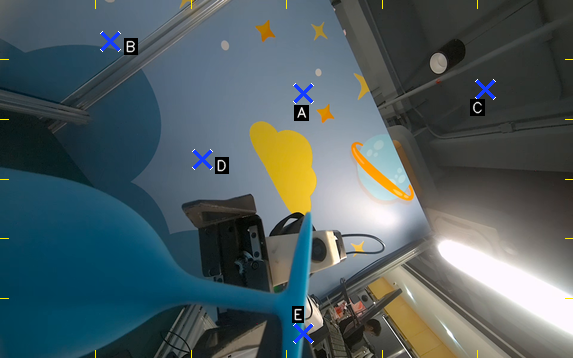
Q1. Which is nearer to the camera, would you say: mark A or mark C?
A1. mark A

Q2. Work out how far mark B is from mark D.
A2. 356 millimetres

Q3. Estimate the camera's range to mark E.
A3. 76 millimetres

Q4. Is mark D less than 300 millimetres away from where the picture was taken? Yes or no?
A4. no

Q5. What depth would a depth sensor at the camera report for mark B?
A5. 535 millimetres

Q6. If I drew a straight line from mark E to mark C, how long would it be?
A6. 3185 millimetres

